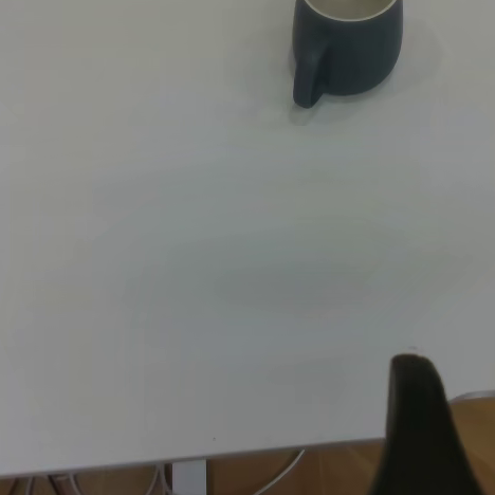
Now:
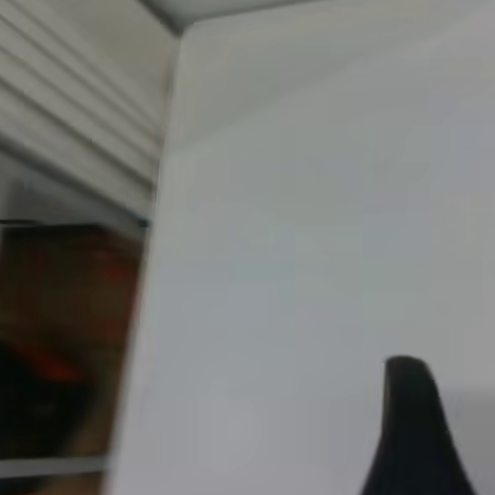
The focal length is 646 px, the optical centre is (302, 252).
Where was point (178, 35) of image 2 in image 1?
out of view
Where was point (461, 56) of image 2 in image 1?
out of view
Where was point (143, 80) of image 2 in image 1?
out of view
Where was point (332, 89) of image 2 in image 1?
out of view
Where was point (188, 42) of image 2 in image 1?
out of view
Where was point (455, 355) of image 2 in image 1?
[278, 168]
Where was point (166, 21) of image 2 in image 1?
out of view
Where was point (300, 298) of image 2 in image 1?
[101, 130]
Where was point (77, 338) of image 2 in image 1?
out of view
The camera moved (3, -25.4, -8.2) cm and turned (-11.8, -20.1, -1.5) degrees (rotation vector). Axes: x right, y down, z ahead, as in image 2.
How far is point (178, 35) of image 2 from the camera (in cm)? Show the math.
Same point in image 1: out of view, so can't triangulate
Estimated depth ≈ 74.3 cm
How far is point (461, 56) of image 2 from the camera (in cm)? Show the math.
Same point in image 1: out of view, so can't triangulate
Estimated depth ≈ 60.6 cm
